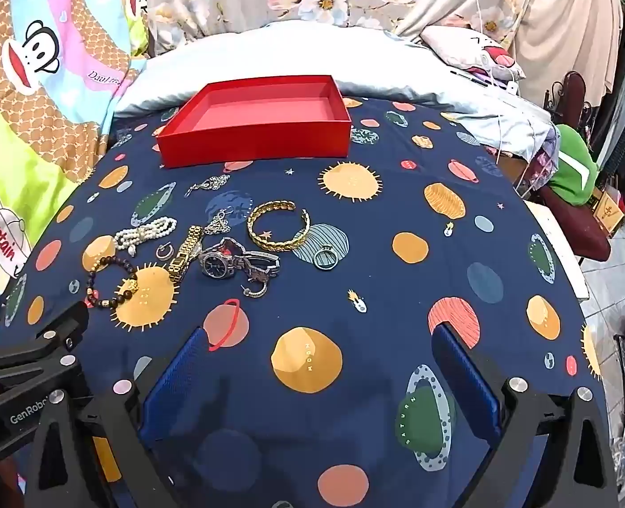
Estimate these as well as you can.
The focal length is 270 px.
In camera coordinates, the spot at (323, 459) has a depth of 13.2 centimeters.
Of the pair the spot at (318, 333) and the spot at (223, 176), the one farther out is the spot at (223, 176).
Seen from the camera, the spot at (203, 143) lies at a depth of 29.5 centimeters.
